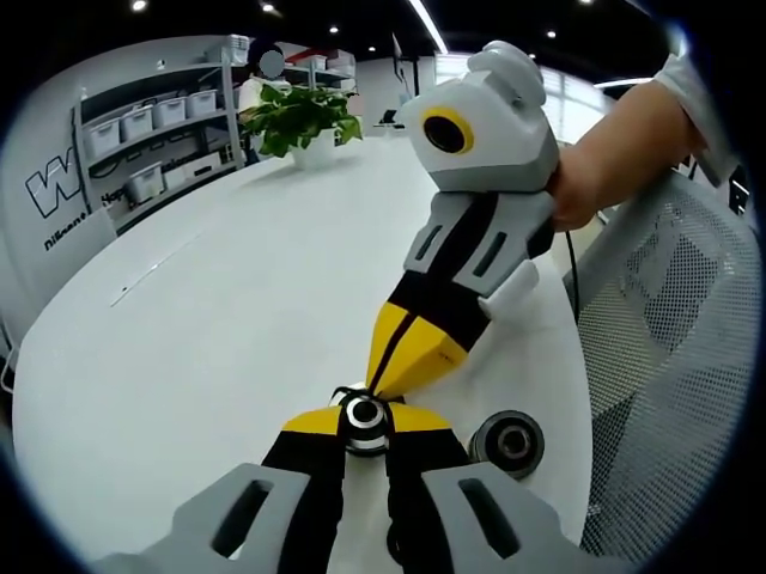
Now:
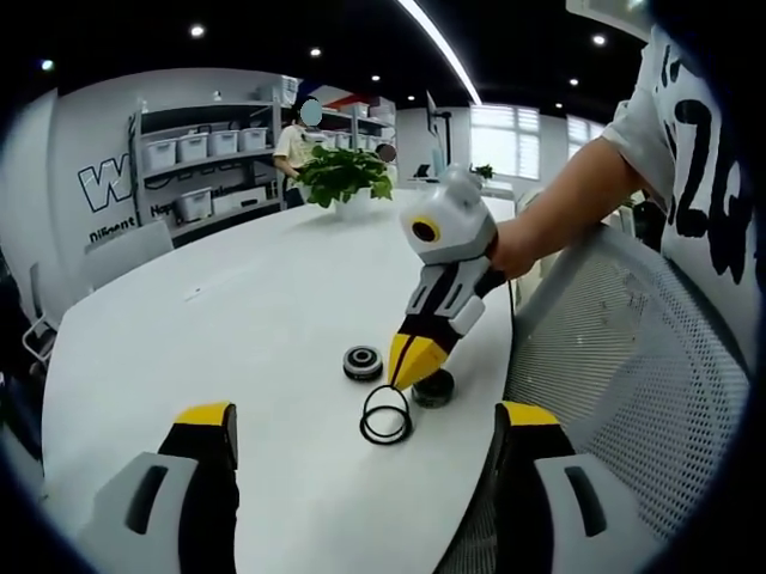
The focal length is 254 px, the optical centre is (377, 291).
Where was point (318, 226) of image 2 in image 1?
[276, 179]
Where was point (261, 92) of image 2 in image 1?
[209, 55]
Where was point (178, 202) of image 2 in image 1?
[128, 185]
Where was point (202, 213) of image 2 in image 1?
[154, 191]
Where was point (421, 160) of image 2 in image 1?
[388, 106]
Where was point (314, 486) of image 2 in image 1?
out of view
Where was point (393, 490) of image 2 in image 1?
out of view
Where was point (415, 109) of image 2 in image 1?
[376, 60]
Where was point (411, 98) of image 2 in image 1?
[371, 49]
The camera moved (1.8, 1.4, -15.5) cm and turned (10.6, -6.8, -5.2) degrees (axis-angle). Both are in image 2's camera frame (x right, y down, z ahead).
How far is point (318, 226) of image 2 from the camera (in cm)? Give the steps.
Same point in image 1: (276, 179)
Lens distortion: too large to triangulate
Depth ≈ 88.9 cm
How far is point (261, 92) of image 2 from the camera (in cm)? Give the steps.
Same point in image 1: (209, 55)
Lens distortion: too large to triangulate
Depth ≈ 188.3 cm
